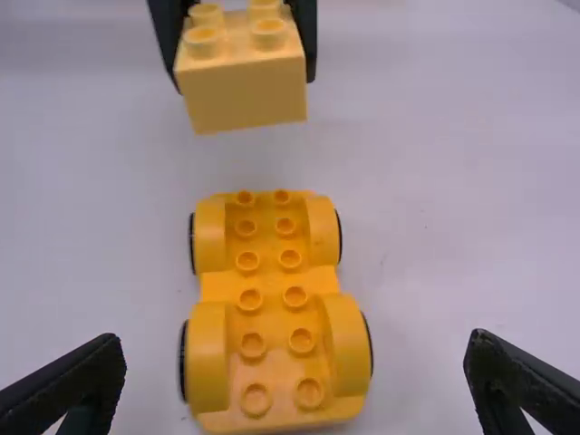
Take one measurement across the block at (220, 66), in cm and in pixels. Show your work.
True size ≈ 3.2 cm
Opposite edges: (174, 73), (304, 55)
Apparent size = √((304 - 174)² + (73 - 55)²) = 131 px
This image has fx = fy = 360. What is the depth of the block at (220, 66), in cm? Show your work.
Depth = focal length × true size / apparent size = 360 × 3.2 / 131 = 8.8 cm
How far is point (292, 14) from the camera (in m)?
0.102
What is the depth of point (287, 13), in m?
0.104
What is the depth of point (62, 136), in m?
0.212
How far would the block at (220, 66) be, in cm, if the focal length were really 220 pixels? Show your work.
Depth = focal length × true size / apparent size = 220 × 3.2 / 131 = 5.4 cm
